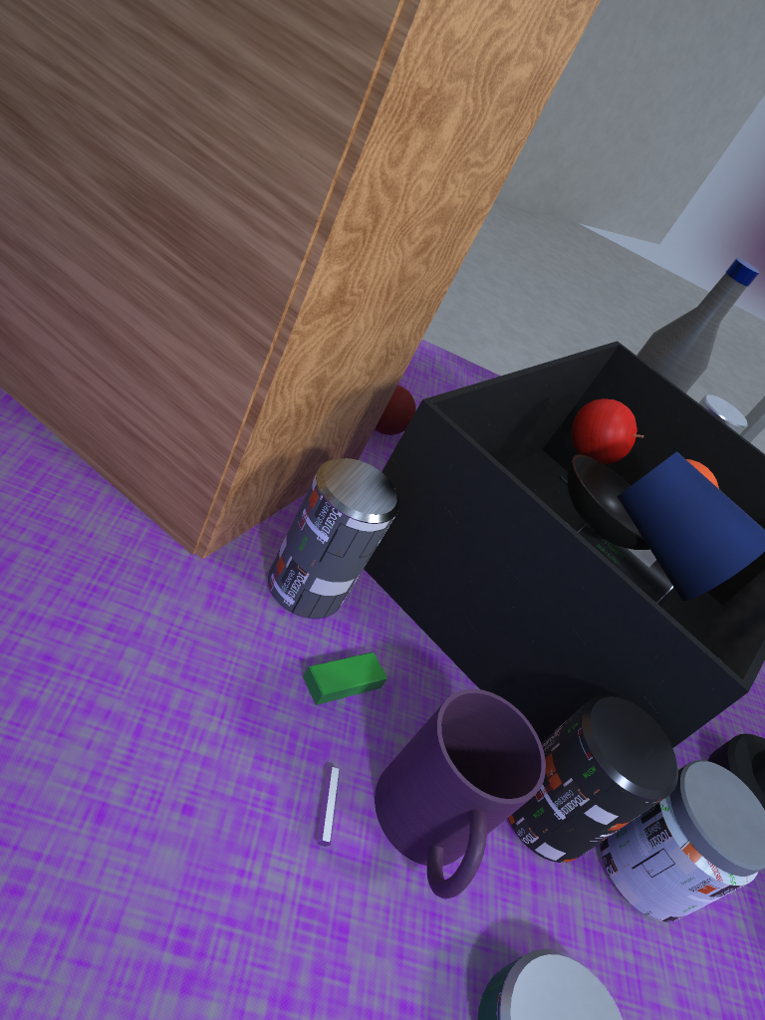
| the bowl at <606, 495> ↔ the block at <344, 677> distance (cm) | 36.3 |
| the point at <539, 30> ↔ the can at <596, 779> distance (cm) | 47.1 |
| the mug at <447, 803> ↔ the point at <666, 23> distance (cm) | 479.0 |
